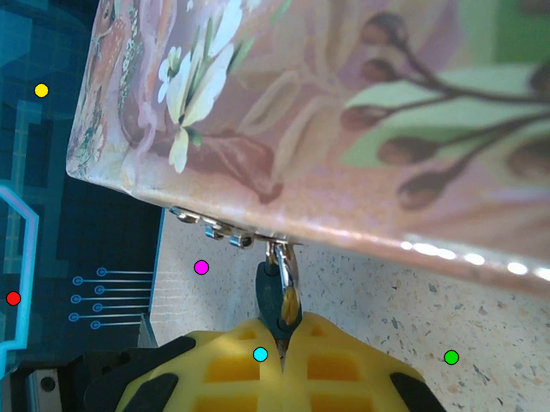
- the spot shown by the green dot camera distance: 5.1 inches.
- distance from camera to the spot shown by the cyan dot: 2.8 inches.
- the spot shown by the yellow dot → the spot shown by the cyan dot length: 26.4 inches.
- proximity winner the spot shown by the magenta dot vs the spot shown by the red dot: The spot shown by the magenta dot.
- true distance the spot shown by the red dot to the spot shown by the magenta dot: 17.0 inches.
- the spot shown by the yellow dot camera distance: 22.3 inches.
